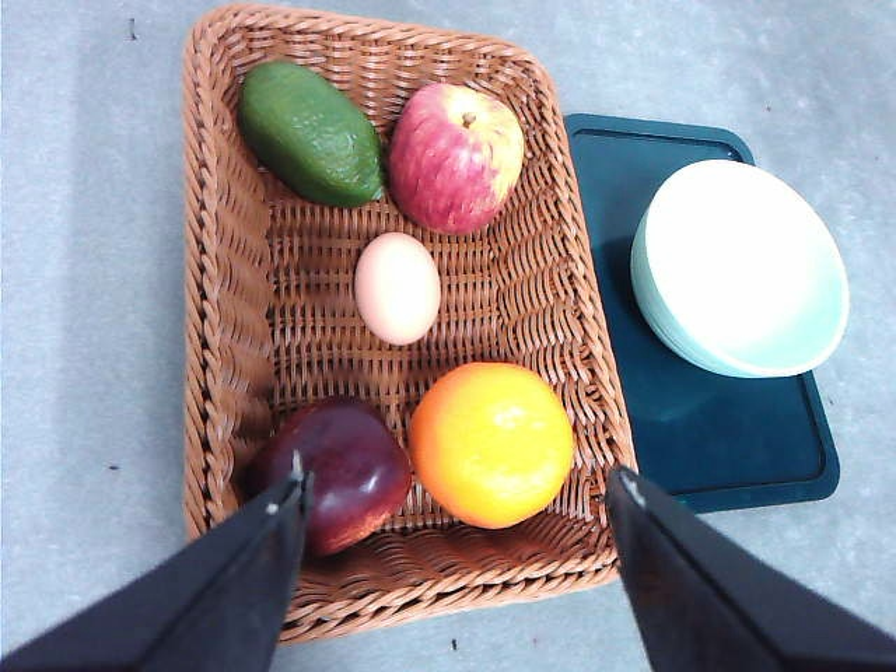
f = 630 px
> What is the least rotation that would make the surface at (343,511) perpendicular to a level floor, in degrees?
62°
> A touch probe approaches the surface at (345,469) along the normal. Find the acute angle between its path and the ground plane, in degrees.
85°
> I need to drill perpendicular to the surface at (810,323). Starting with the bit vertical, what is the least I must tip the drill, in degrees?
64°
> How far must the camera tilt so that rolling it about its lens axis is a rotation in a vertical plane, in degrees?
65°
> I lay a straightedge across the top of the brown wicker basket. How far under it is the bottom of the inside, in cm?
5.6 centimetres
